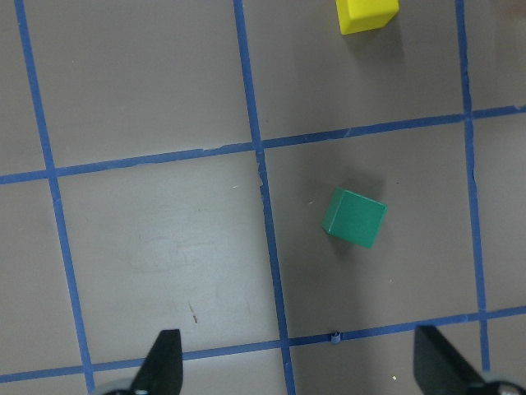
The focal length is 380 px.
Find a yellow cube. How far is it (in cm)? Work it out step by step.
Pixel: (358, 16)
Endpoints: (339, 17), (393, 17)
Size in pixels = 393 - 339 = 54 px
Physical size ~ 5.5 cm
Depth = focal length * physical size / size in pixels = 380 * 5.5 / 54 = 38.7 cm
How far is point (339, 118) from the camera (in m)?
0.43
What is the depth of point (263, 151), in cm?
43.5
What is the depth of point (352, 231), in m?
0.40
